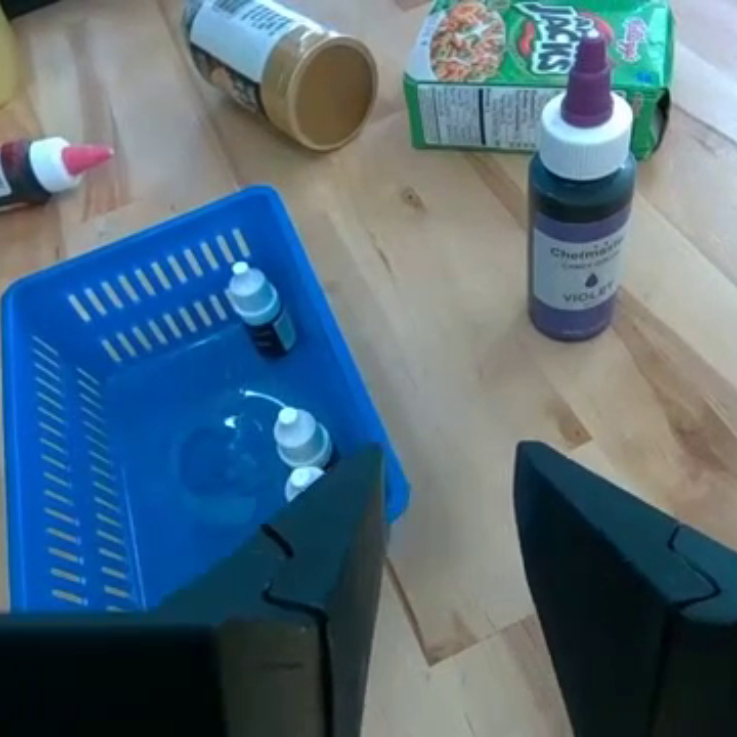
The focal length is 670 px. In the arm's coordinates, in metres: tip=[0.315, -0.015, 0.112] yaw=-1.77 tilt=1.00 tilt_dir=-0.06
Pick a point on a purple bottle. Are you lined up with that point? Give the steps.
Purple bottle: at (580, 201)
Going straight down, the gripper lands at: (517, 650)
Gap right in the picture ≈ 0.037 m
Gap up in the picture ≈ 0.116 m
Picture right, in the arm's axes = (cos(yaw), sin(yaw)) = (cos(-1.77), sin(-1.77)) = (-0.198, -0.980)
Picture up, in the arm's axes = (-sin(yaw), cos(yaw)) = (0.980, -0.198)
Move = gap right × picture right + gap up × picture up = 0.037 × (-0.198, -0.980) + 0.116 × (0.980, -0.198) = (0.106, -0.059) m
Goal = tip + move = (0.315, -0.015) + (0.106, -0.059) = (0.421, -0.074) m
Distance to move = √(0.106² + (-0.059)²) = 0.121 m
Lined up (within 0.02 m)? 0.121 ≥ 0.02, so no
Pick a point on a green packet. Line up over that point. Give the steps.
Green packet: at (537, 66)
Going straight down, the gripper lands at: (517, 650)
Gap right in the picture ≈ 0.037 m
Gap up in the picture ≈ 0.244 m
Picture right, in the arm's axes = (cos(yaw), sin(yaw)) = (cos(-1.77), sin(-1.77)) = (-0.198, -0.980)
Picture up, in the arm's axes = (-sin(yaw), cos(yaw)) = (0.980, -0.198)
Move = gap right × picture right + gap up × picture up = 0.037 × (-0.198, -0.980) + 0.244 × (0.980, -0.198) = (0.232, -0.085) m
Goal = tip + move = (0.315, -0.015) + (0.232, -0.085) = (0.547, -0.100) m
Distance to move = √(0.232² + (-0.085)²) = 0.247 m
Lined up already (within 0.02 m)? 0.247 ≥ 0.02, so no
